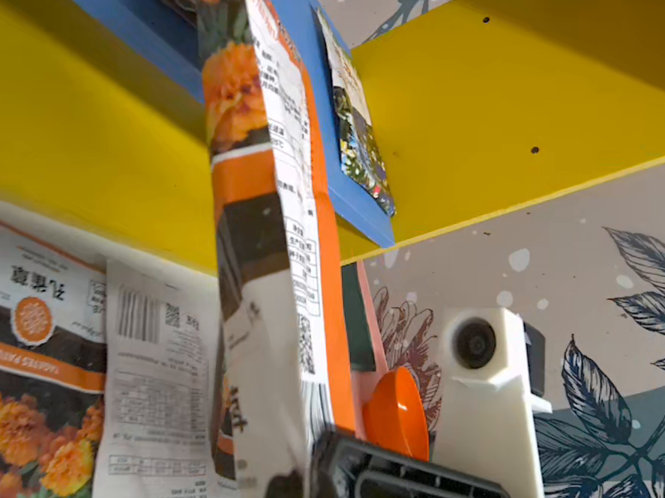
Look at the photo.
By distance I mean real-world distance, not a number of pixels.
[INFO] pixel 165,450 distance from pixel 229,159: 0.275 metres.
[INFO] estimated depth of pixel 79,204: 0.296 metres.
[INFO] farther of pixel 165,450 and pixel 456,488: Pixel 165,450.
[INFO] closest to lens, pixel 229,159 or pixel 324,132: Pixel 229,159.
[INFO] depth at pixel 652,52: 0.385 metres.
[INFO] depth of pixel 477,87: 0.438 metres.
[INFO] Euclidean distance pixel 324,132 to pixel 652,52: 0.257 metres.
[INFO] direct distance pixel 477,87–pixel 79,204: 0.330 metres.
